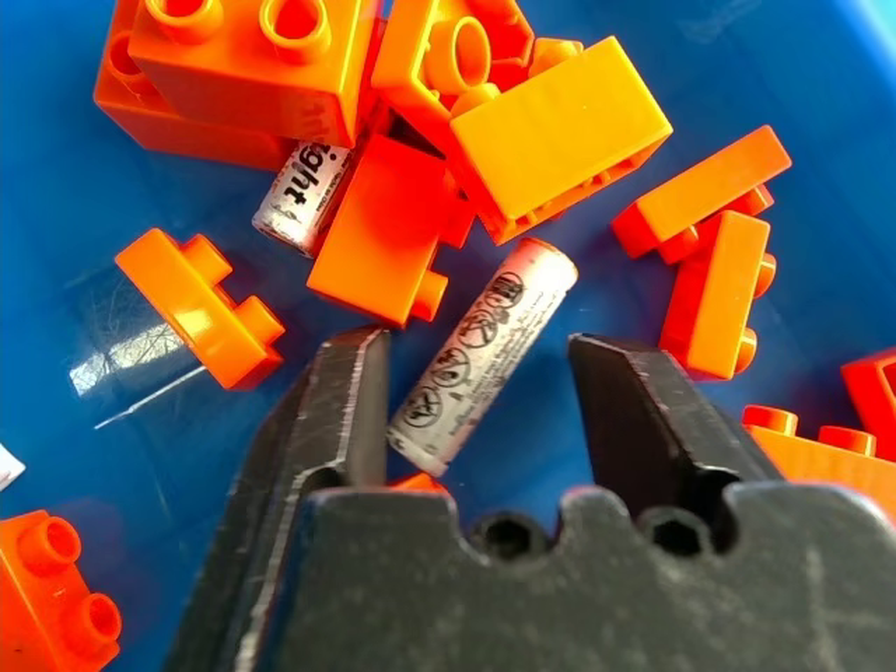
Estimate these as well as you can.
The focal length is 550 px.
physical length of the slim silver battery: 0.048 m
the slim silver battery camera depth: 0.102 m
the slim silver battery width, estimated: 0.013 m
